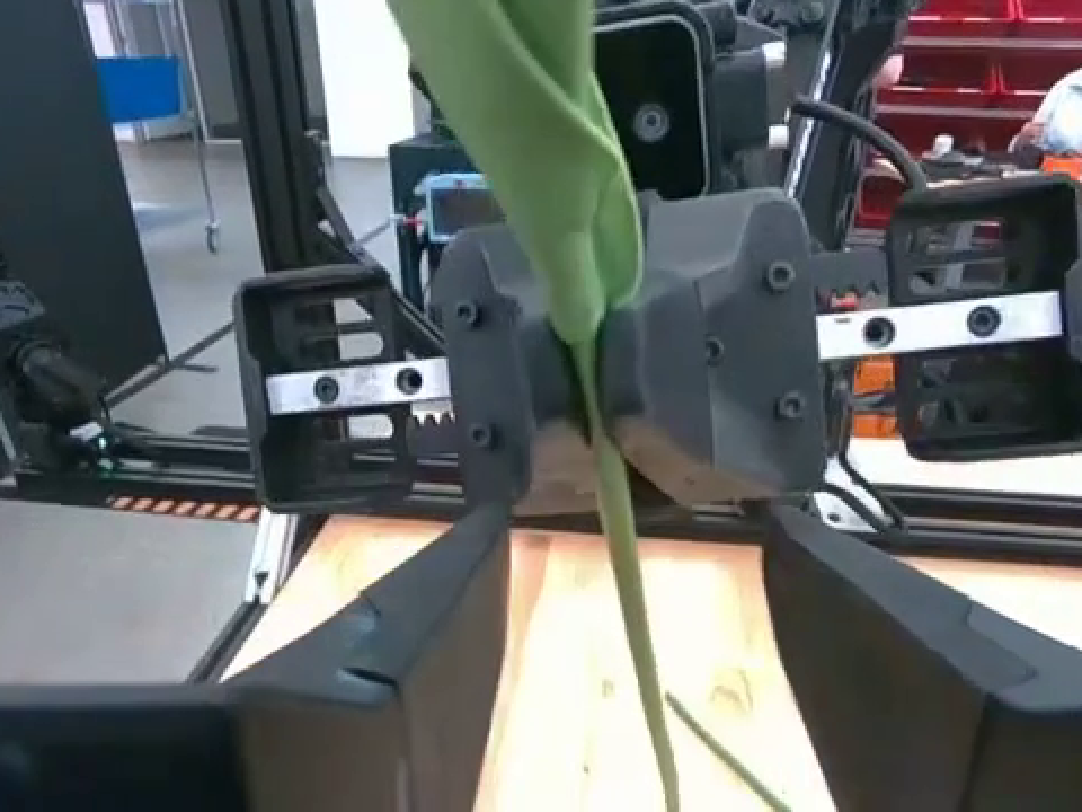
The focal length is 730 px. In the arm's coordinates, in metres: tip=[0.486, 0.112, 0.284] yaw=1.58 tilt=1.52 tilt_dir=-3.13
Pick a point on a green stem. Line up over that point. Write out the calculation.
Green stem: pixel (614, 486)
Going straight down, the gripper lands at: (640, 533)
Offset right in the image ~ -0.003 m
Offset up in the image ~ 0.006 m
Image right, in the arm's axes = (cos(yaw), sin(yaw)) = (cos(1.58), sin(1.58)) = (-0.009, 1.000)
Image up, in the arm's axes = (-sin(yaw), cos(yaw)) = (-1.000, -0.009)
Move = offset right * image right + offset up * image up = -0.003 * (-0.009, 1.000) + 0.006 * (-1.000, -0.009) = (-0.006, -0.003) m
New position = tip + move = (0.486, 0.112) + (-0.006, -0.003) = (0.480, 0.109) m
Distance to move = sqrt((-0.006)**2 + (-0.003)**2) = 0.007 m
Lined up already (within 0.02 m)? 0.007 < 0.02, so yes
